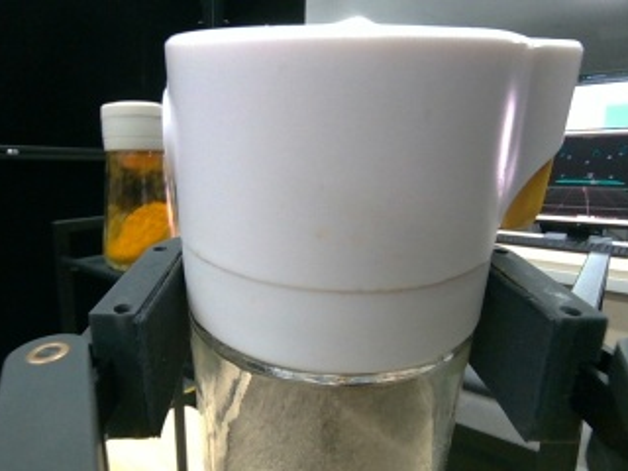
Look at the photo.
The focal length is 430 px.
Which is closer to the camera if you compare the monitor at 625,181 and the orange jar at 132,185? The orange jar
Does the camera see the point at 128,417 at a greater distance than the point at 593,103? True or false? False
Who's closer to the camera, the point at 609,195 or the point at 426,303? The point at 426,303
